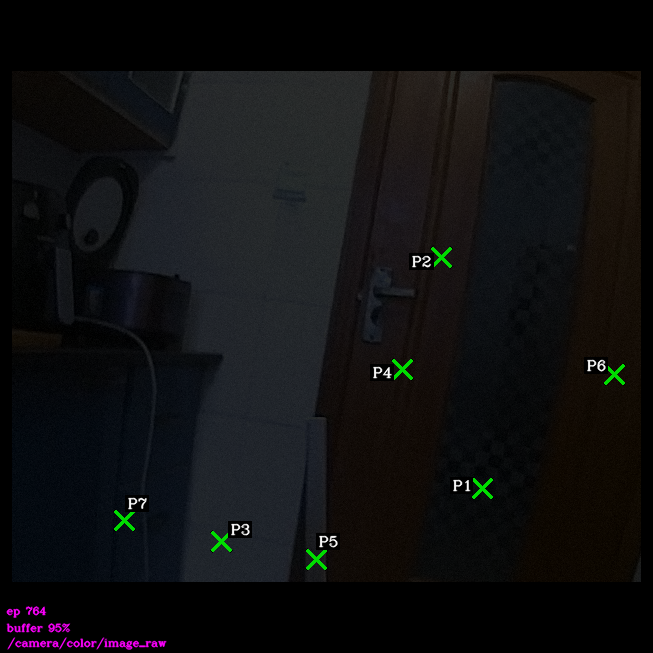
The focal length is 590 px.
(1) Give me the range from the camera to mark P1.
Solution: 1.32 meters
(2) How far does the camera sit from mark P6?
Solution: 1.29 meters
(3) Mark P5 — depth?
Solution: 0.13 meters
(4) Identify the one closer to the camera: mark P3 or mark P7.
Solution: Mark P7
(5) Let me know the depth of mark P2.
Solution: 1.37 meters
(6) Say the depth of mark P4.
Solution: 1.36 meters
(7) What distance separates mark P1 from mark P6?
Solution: 0.43 meters
